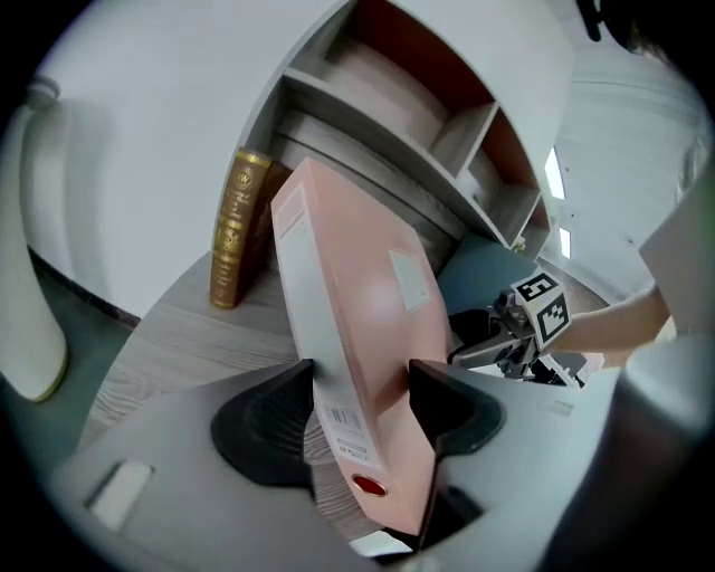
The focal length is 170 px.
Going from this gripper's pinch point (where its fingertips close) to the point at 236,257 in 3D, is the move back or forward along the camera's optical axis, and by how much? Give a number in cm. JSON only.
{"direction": "forward", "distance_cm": 8.1}

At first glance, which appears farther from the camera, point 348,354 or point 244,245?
point 244,245

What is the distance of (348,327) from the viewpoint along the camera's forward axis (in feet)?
0.238

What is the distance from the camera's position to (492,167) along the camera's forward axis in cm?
37.0

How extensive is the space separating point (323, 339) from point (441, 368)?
0.188ft

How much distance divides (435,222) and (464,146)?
0.206 metres

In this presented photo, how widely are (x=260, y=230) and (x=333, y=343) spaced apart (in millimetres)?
239

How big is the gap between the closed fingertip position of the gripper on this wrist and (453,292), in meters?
0.423

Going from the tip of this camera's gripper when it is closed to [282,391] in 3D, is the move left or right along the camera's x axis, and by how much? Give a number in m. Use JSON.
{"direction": "left", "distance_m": 0.038}

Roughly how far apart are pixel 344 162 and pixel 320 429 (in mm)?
428

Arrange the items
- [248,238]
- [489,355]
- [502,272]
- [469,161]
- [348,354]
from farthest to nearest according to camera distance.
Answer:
[502,272], [469,161], [248,238], [489,355], [348,354]

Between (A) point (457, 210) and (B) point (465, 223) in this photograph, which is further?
(B) point (465, 223)

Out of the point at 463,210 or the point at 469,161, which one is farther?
the point at 463,210

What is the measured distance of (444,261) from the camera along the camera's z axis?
51.3cm

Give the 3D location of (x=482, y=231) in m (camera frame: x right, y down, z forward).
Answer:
(0.330, -0.138, 0.387)

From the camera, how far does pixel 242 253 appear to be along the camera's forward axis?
195mm

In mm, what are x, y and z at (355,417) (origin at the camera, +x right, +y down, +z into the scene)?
(-2, 65, 69)

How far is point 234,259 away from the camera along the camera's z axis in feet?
0.627

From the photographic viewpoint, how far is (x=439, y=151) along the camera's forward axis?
0.949 ft

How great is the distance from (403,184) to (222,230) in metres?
0.350

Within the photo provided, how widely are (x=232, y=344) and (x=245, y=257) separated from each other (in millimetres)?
121

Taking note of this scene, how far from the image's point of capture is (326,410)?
8.0 cm

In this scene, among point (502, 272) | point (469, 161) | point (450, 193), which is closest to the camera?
point (469, 161)

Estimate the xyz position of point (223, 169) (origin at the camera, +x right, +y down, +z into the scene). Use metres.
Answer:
(-0.274, -0.230, 0.246)

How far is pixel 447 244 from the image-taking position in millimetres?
476

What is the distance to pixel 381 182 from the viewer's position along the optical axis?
0.327 metres

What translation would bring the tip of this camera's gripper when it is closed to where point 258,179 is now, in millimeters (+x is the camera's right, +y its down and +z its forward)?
(-120, -168, 43)
